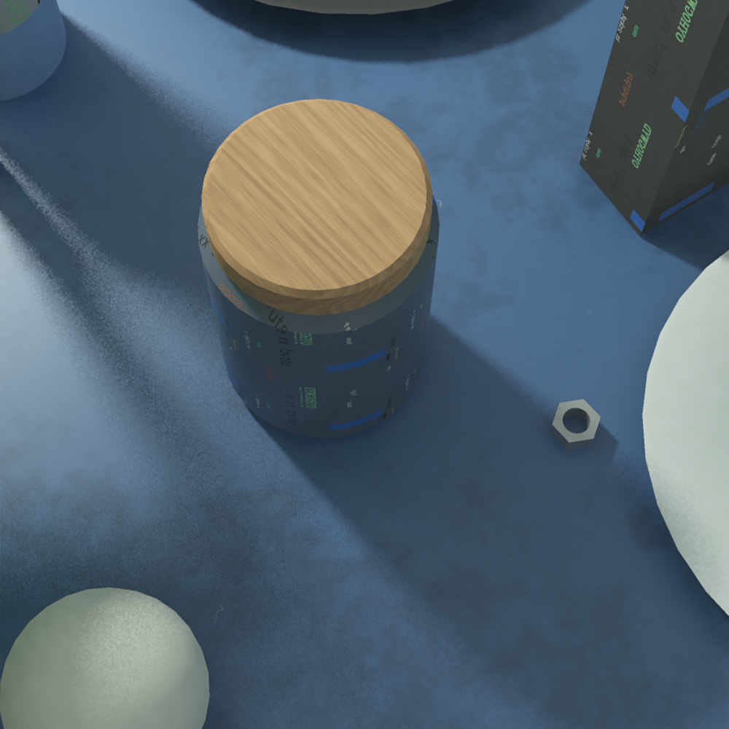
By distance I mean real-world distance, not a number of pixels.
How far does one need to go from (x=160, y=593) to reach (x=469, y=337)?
15.3 cm

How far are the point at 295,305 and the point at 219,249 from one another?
0.095ft

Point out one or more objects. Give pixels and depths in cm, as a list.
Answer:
- nut (580, 412): 51.1 cm

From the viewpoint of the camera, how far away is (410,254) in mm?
412

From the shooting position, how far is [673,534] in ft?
1.58

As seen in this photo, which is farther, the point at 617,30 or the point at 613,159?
the point at 613,159

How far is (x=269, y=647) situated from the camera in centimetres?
47.9

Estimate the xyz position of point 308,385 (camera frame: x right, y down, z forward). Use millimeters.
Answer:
(-19, 7, 459)

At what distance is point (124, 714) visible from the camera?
40.8cm

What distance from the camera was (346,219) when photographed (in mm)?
415

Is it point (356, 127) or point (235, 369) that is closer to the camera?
point (356, 127)

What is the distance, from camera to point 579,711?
471 millimetres

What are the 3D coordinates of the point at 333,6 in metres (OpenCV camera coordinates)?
(-0.013, -0.149, 0.566)

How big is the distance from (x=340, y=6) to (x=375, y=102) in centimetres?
4.2

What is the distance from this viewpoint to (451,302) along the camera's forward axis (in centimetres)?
53.4

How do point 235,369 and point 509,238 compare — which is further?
point 509,238

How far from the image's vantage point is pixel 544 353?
0.53 metres

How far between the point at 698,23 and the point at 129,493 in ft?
0.85
